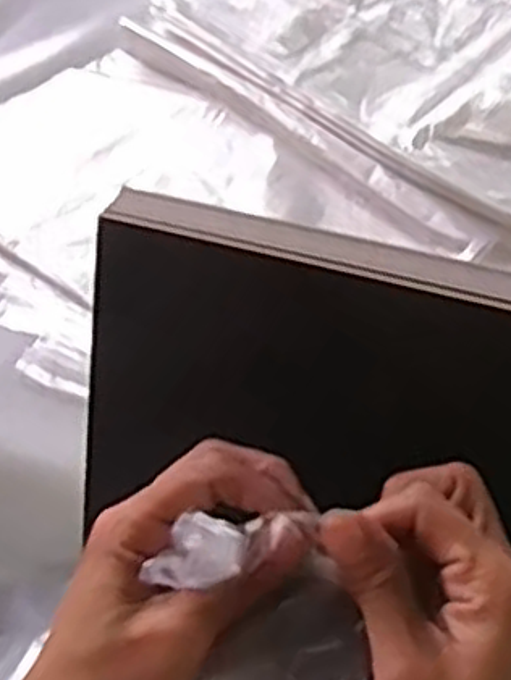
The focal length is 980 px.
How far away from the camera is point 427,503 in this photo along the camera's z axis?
0.329m

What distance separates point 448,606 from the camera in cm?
32.1

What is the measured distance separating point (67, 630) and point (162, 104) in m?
0.442

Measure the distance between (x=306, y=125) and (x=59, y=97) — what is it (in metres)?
0.179

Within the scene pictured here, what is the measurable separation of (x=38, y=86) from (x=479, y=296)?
0.436 meters

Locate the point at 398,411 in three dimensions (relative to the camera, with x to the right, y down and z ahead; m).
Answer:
(0.066, 0.032, 0.456)

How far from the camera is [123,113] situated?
0.680 metres

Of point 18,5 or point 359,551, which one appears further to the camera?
point 18,5

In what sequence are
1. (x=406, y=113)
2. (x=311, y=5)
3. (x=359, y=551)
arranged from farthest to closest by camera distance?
(x=311, y=5) > (x=406, y=113) > (x=359, y=551)

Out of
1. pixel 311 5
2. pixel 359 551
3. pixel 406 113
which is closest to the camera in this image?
pixel 359 551

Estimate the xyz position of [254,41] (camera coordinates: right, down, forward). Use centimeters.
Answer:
(0.0, -21.8, 70.4)

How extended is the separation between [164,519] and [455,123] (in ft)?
1.344

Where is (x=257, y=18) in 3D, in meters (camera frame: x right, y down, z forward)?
(0.002, -0.239, 0.717)

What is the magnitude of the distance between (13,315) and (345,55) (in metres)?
0.309

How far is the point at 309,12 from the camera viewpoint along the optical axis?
0.722m

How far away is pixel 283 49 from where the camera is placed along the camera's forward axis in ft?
2.281

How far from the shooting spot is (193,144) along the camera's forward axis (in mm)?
656

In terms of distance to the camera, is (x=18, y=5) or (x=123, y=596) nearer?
(x=123, y=596)

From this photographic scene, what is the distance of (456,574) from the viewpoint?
32.2cm

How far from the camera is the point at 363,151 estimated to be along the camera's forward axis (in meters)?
0.643

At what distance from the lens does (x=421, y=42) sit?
713 millimetres

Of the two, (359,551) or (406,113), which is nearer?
(359,551)
